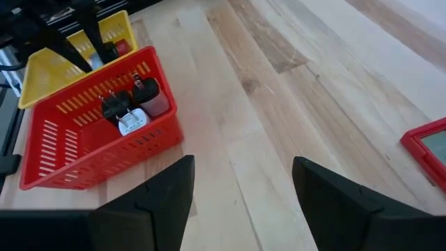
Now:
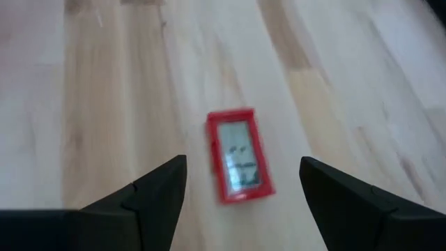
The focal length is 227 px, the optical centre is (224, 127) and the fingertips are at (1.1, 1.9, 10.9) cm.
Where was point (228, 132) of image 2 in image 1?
[435, 142]
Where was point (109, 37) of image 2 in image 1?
[283, 99]
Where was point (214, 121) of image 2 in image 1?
[417, 136]
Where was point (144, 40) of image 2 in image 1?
[309, 92]
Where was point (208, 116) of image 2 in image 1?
[407, 133]
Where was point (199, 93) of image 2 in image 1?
[378, 119]
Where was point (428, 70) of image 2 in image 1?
out of view
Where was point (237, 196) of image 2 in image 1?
out of view
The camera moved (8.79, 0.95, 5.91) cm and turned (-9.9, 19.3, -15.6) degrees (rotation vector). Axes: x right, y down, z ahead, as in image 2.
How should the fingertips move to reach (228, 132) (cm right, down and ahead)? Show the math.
In image 1: (435, 142)
Lens distortion: small
Corrected for the turn = (435, 142) rotated by (9.9, -19.3, 15.6) degrees = (318, 139)
Disparity in x = 318 - 228 = 90 px
Pixels from centre = 318 - 224 = 94 px
Depth = (focal length * move right - pixels from centre * move ahead) / disparity = (227 * 8.79 - 94 * 5.91) / 90 = (1995.33 - 555.54) / 90 = 1439.79 / 90 = 16.0 cm
Right of the camera = (x - centre x) * depth / focal length = (228 - 224) * 16.0 / 227 = 0.3 cm
Down from the camera = (y - centre y) * depth / focal length = (132 - 127) * 16.0 / 227 = 0.4 cm
From the fingertips = (right, down, depth) - fingertips = (0.3, 0.4, 16.0) - (1.1, 1.9, 10.9) = (-0.8, -1.5, 5.1) cm
Between the fingers? no
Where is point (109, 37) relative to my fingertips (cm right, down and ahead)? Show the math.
In image 1: (283, 99)
Lens distortion: small
Corrected for the turn = (283, 99) rotated by (9.9, -19.3, 15.6) degrees = (217, 66)
Disparity in x = 217 - 109 = 108 px
Pixels from centre = 217 - 224 = -7 px
Depth = (focal length * move right - pixels from centre * move ahead) / disparity = (227 * 8.79 - (-7) * 5.91) / 108 = (1995.33 - (-41.37)) / 108 = 2036.7 / 108 = 18.9 cm
Right of the camera = (x - centre x) * depth / focal length = (109 - 224) * 18.9 / 227 = -9.6 cm
Down from the camera = (y - centre y) * depth / focal length = (37 - 127) * 18.9 / 227 = -7.5 cm
From the fingertips = (right, down, depth) - fingertips = (-9.6, -7.5, 18.9) - (1.1, 1.9, 10.9) = (-10.7, -9.4, 8.0) cm
Between the fingers? no
